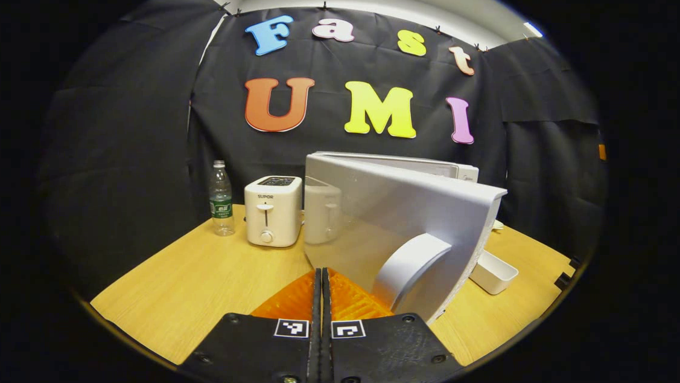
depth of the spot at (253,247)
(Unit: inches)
It's roughly 15.5 in from the lens.
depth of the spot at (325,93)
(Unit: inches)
It's roughly 28.8 in from the lens.
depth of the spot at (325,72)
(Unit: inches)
It's roughly 28.0 in from the lens.
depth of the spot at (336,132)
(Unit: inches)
It's roughly 30.4 in from the lens.
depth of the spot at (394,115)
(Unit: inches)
It's roughly 30.8 in from the lens.
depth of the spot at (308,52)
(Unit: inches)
It's roughly 26.6 in from the lens.
